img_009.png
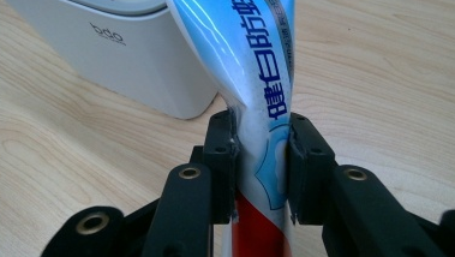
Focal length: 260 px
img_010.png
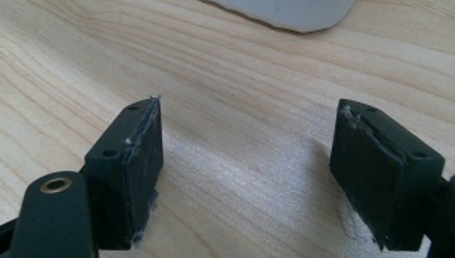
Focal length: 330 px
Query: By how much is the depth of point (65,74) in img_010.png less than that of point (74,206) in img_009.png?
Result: 3.0 inches
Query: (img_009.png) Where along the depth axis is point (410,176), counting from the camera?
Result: 7.4 inches
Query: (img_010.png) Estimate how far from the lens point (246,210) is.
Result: 4.0 inches
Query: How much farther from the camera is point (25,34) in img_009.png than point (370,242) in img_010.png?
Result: 7.4 inches
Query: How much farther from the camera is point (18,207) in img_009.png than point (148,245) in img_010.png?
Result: 4.2 inches
